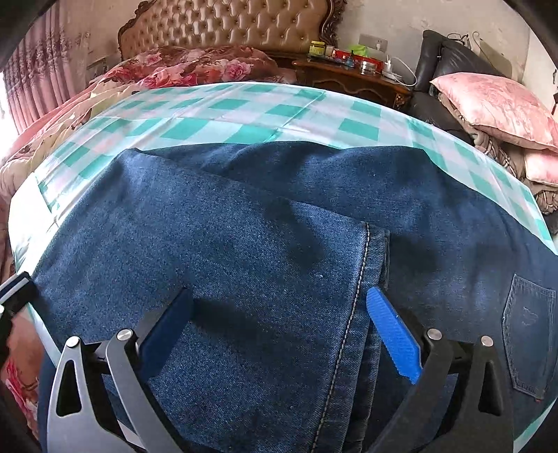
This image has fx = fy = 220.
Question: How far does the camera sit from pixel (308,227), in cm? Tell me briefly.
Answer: 13.2cm from the camera.

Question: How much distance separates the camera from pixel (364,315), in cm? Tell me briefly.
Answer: Close to 10.0cm.

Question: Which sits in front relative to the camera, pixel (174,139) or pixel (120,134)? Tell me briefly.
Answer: It's pixel (174,139).

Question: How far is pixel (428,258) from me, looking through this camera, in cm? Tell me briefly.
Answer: I'd estimate 12.0cm.

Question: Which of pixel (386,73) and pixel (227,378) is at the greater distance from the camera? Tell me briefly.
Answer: Pixel (386,73), by depth.

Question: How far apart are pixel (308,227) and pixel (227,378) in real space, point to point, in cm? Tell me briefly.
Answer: Looks like 9.8cm.

